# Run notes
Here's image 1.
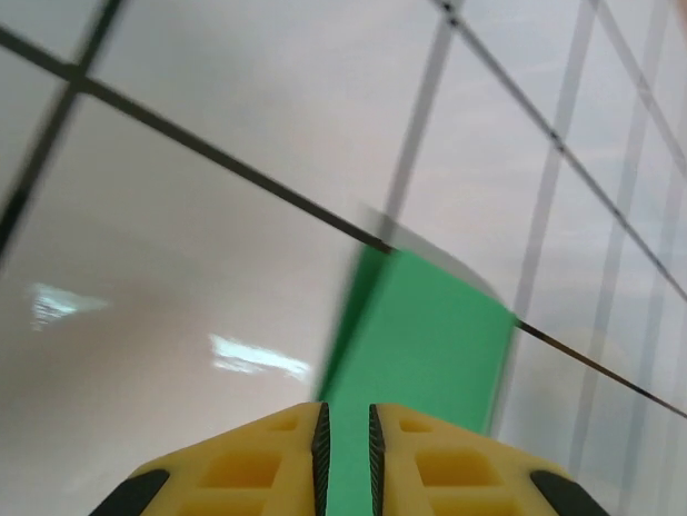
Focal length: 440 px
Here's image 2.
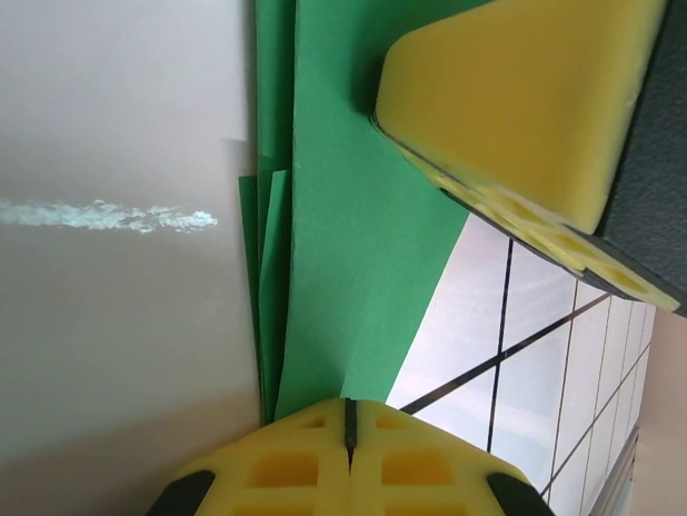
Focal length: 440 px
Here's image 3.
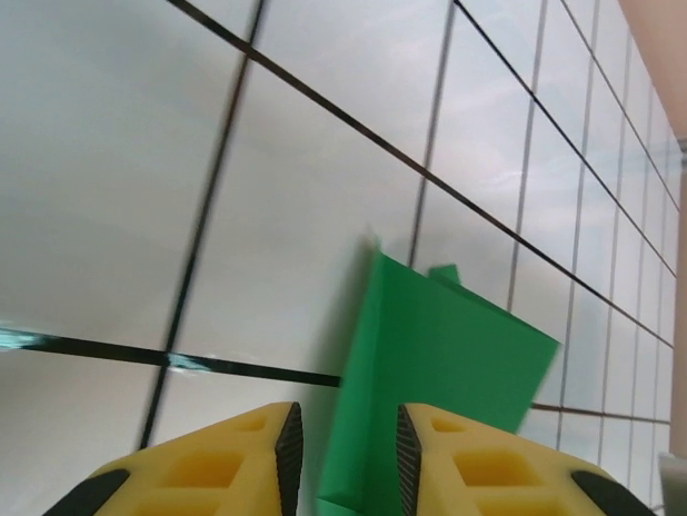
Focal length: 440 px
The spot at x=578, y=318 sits 34.7 cm from the camera.
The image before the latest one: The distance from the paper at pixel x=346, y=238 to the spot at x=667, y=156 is 5.3 cm.
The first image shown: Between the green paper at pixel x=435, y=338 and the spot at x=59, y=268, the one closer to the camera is the spot at x=59, y=268.
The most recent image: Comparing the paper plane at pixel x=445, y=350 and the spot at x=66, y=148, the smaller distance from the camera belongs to the spot at x=66, y=148.
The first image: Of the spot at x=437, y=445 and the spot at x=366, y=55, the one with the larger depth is the spot at x=366, y=55.
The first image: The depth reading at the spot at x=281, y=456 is 6.9 cm.
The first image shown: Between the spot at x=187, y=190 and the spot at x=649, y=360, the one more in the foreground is the spot at x=187, y=190.
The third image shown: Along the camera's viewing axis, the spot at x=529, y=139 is 29.0 cm out.
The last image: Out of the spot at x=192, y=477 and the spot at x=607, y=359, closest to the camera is the spot at x=192, y=477.
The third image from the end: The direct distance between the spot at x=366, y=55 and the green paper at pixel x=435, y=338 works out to 10.7 cm.
